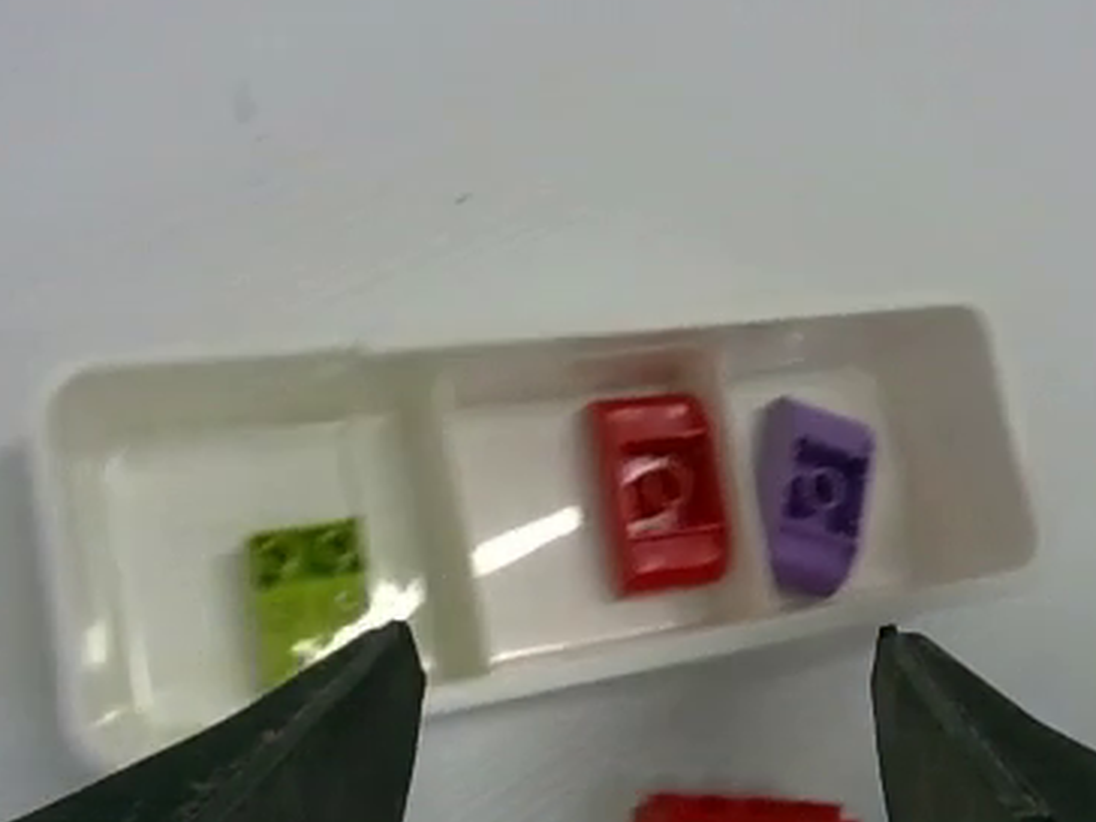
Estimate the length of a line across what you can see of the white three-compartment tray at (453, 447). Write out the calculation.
Physical size ~ 27.3 cm
Opposite edges: (52, 574), (1005, 415)
Size in the image = sqrt((1005 - 52)**2 + (574 - 415)**2) = 966 px
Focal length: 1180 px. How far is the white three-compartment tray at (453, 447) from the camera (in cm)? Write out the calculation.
Depth = focal length * physical size / size in the image = 1180 * 27.3 / 966 = 33.3 cm
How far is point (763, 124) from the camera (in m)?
0.430
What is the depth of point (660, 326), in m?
0.335
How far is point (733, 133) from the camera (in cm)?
42.4
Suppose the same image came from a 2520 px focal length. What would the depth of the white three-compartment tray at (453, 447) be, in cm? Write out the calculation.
Depth = focal length * physical size / size in the image = 2520 * 27.3 / 966 = 71.2 cm
